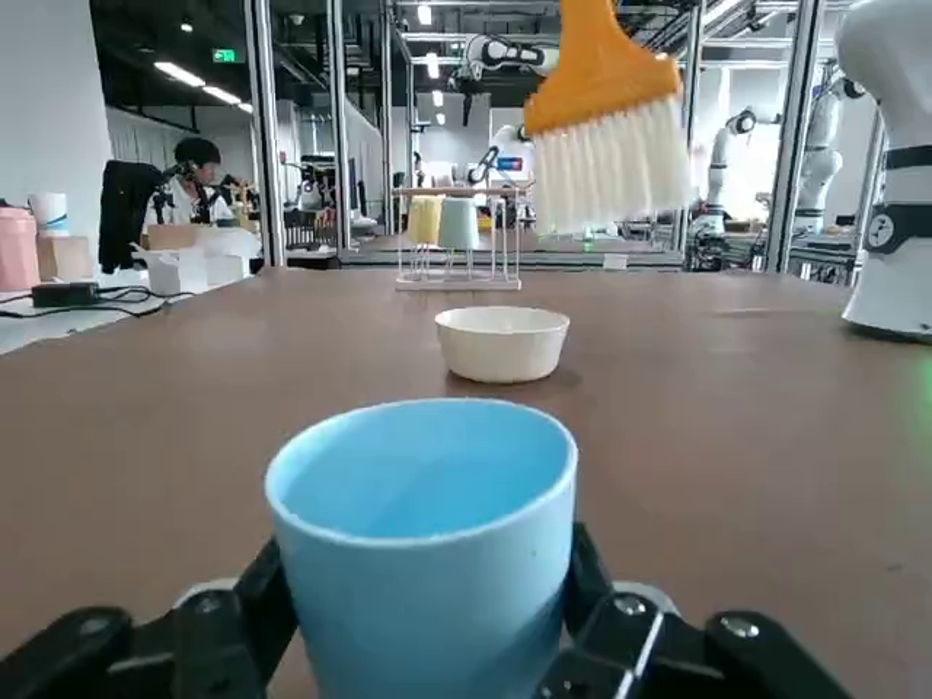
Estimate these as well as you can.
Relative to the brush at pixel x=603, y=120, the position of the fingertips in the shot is lower.
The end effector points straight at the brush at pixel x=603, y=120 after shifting 8.4 centimeters right and 16.6 centimeters up.
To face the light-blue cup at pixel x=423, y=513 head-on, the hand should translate 0.5 centimeters left and 0.5 centimeters up.
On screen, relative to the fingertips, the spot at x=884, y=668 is lower.
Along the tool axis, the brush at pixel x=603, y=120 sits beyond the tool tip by 19.6 centimeters.
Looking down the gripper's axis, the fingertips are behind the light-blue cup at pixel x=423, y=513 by 0.6 centimeters.
